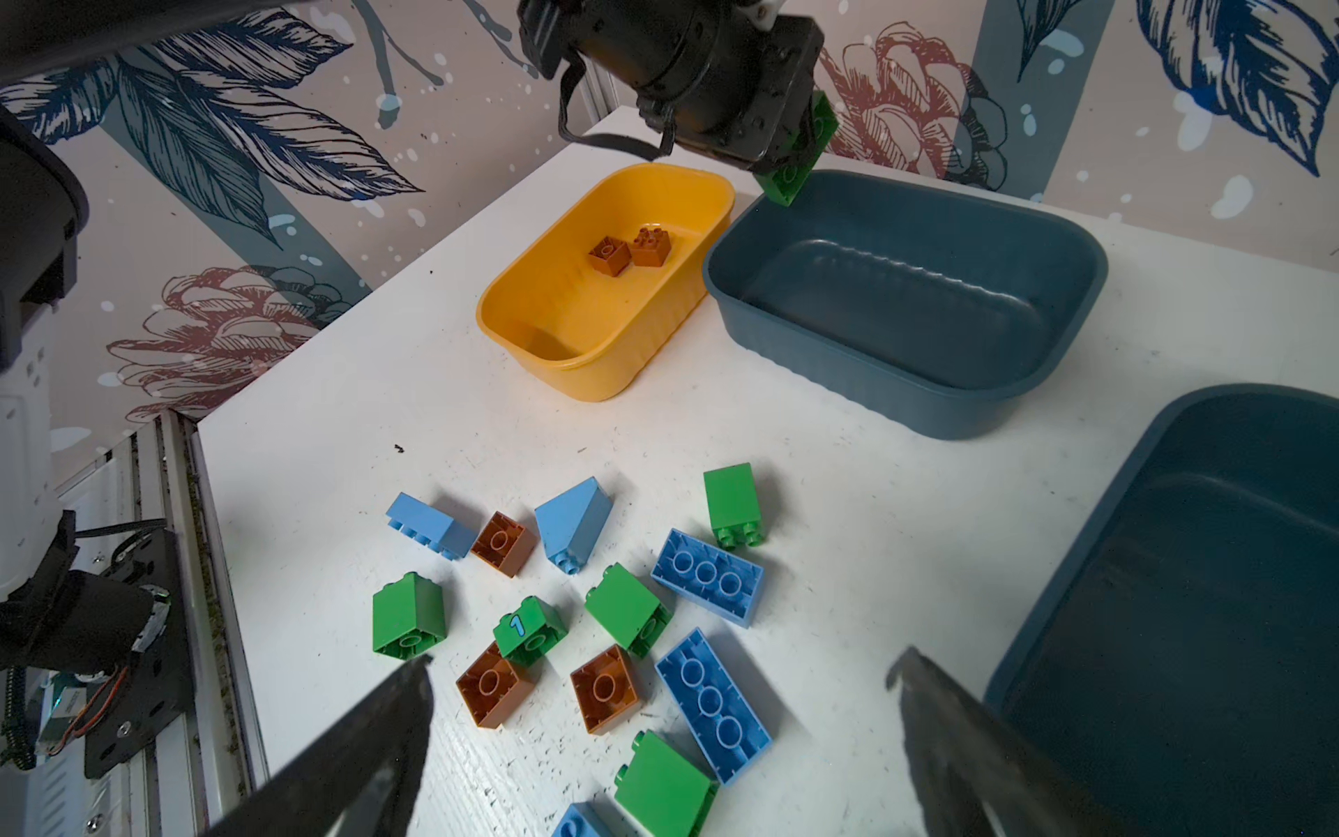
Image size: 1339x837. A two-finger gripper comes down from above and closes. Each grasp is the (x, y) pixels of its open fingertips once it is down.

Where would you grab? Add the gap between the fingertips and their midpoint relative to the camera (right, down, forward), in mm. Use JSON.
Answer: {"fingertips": [[654, 556], [776, 611]], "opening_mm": 85, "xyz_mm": [28, 102, 299]}

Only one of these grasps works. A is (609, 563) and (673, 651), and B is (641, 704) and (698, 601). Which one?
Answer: A

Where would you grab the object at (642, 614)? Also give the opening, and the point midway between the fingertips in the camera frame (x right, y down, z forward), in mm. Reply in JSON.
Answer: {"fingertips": [[604, 651], [658, 576]], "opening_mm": 53, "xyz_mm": [-23, 121, 299]}

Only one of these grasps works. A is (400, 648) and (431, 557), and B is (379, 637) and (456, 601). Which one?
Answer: B

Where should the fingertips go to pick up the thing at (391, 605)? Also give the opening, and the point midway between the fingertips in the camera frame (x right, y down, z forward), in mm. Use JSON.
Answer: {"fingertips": [[368, 650], [467, 589]], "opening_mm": 78, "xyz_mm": [-178, 140, 335]}

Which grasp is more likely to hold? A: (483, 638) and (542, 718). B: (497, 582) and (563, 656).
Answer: A

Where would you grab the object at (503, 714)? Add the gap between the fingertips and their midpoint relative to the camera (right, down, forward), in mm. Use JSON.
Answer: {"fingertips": [[488, 741], [546, 594]], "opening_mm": 82, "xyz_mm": [-95, 151, 300]}

